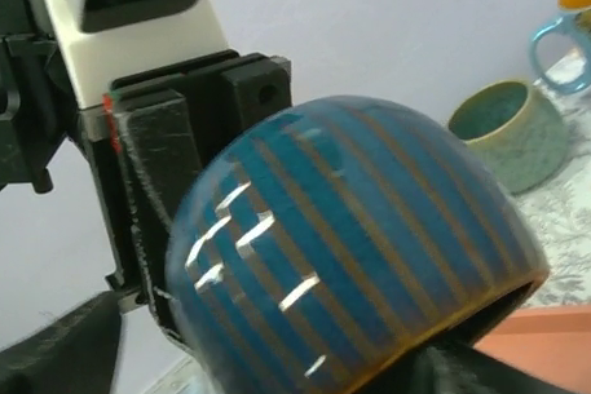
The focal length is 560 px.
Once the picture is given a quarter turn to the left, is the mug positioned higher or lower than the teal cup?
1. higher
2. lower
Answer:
2. lower
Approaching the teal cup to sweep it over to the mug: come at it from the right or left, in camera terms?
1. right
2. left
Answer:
1. right
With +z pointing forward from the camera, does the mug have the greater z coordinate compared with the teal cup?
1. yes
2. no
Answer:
2. no
